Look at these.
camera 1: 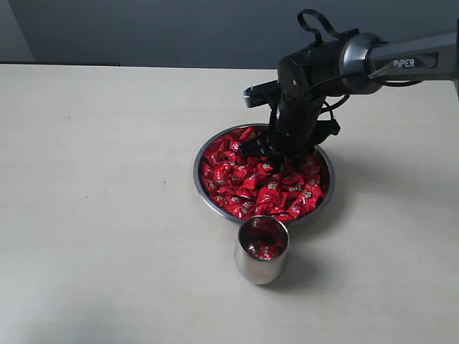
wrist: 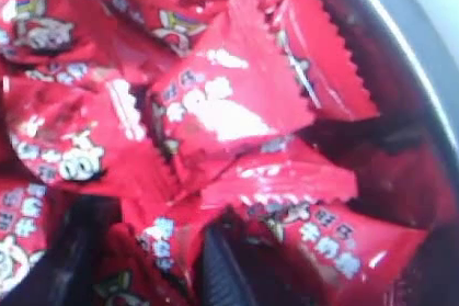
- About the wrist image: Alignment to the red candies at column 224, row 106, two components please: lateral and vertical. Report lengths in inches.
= 0.6 to the right, 1.6 up
